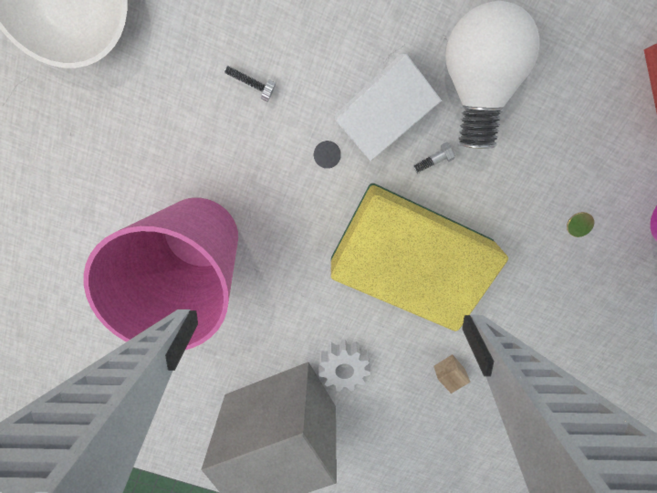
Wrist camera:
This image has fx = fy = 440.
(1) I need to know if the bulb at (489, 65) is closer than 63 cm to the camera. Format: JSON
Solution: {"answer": true}
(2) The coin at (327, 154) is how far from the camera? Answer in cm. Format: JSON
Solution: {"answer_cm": 32.7}
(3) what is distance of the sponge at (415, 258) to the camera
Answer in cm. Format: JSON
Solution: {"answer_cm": 32.4}
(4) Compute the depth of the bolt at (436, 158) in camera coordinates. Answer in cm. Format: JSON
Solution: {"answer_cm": 32.0}
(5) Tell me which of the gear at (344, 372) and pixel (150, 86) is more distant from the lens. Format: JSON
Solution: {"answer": "gear at (344, 372)"}
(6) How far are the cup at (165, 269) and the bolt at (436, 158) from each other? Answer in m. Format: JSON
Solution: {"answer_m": 0.222}
